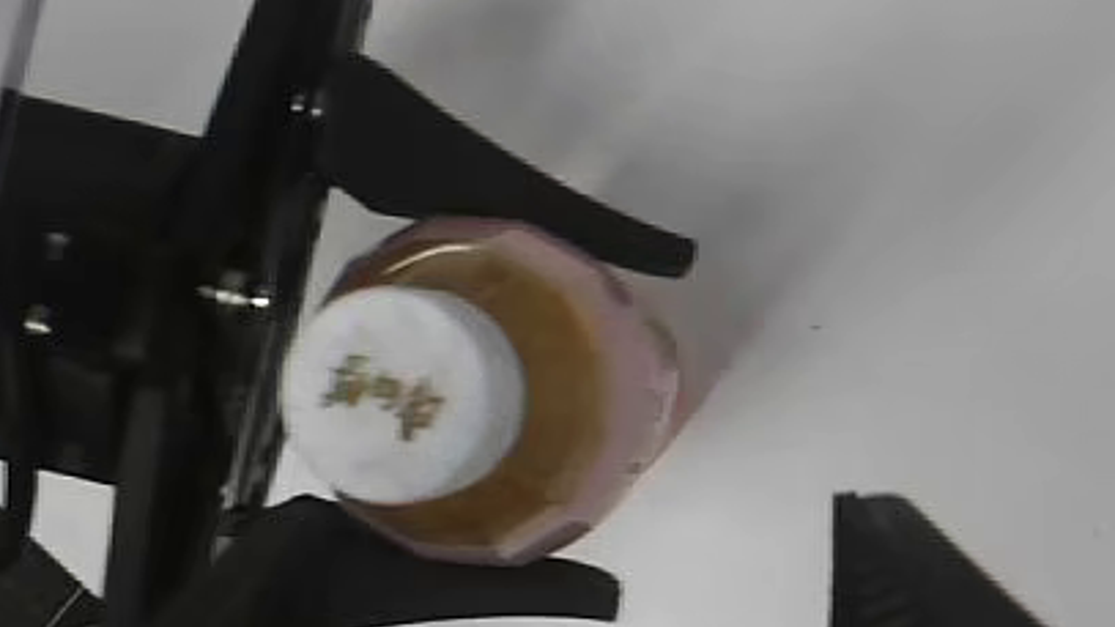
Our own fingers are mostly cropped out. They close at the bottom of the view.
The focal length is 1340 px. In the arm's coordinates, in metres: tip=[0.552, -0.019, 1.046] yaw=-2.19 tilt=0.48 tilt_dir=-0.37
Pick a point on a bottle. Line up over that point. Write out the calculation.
Bottle: at (483, 390)
Spot straight below the gripper: (688, 443)
Gap right in the picture ≈ -0.019 m
Gap up in the picture ≈ 0.018 m
Picture right, in the arm's axes = (cos(yaw), sin(yaw)) = (cos(-2.19), sin(-2.19)) = (-0.580, -0.814)
Picture up, in the arm's axes = (-sin(yaw), cos(yaw)) = (0.814, -0.580)
Move = gap right * picture right + gap up * picture up = -0.019 * (-0.580, -0.814) + 0.018 * (0.814, -0.580) = (0.026, 0.005) m
New position = tip + move = (0.552, -0.019) + (0.026, 0.005) = (0.578, -0.014) m
Length of the move = sqrt(0.026^2 + 0.005^2) = 0.026 m
Lined up before moving (within 0.02 m)? 0.026 >= 0.02, so no
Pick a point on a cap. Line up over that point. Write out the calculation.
Cap: at (404, 390)
Spot straight below the gripper: (688, 443)
Gap right in the picture ≈ -0.029 m
Gap up in the picture ≈ 0.019 m
Picture right, in the arm's axes = (cos(yaw), sin(yaw)) = (cos(-2.19), sin(-2.19)) = (-0.580, -0.814)
Picture up, in the arm's axes = (-sin(yaw), cos(yaw)) = (0.814, -0.580)
Move = gap right * picture right + gap up * picture up = -0.029 * (-0.580, -0.814) + 0.019 * (0.814, -0.580) = (0.032, 0.013) m
New position = tip + move = (0.552, -0.019) + (0.032, 0.013) = (0.584, -0.006) m
Length of the move = sqrt(0.032^2 + 0.013^2) = 0.035 m
Lined up before moving (within 0.02 m)? 0.035 >= 0.02, so no
